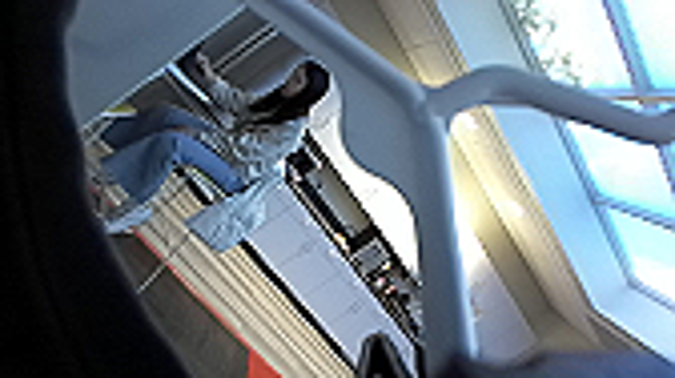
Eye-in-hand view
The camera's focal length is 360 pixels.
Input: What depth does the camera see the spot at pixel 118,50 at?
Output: Approximately 23.1 centimeters
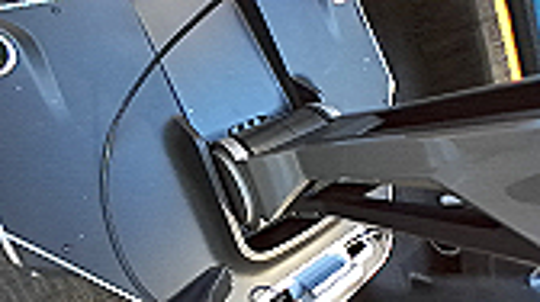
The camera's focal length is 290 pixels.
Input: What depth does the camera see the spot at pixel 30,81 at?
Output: Approximately 31.4 centimeters
